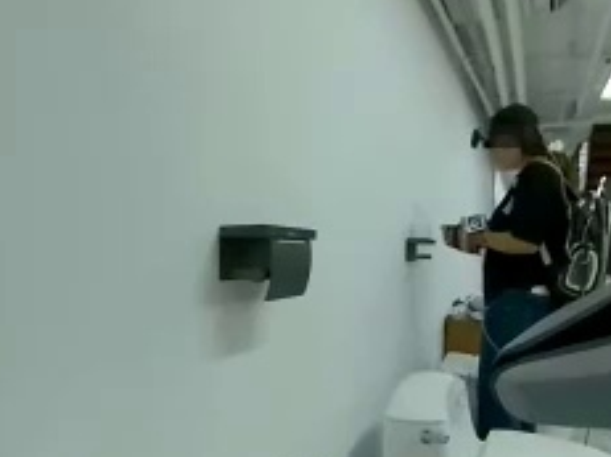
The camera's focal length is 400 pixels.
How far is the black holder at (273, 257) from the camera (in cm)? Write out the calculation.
True size ≈ 12.5 cm
Edge pixels: (268, 225), (268, 299)
Size in pixels = 299 - 225 = 74 px
Depth = focal length * true size / size in pixels = 400 * 12.5 / 74 = 67.6 cm
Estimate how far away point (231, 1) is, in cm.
68.2
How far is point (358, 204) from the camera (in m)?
1.214
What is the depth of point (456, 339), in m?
2.387
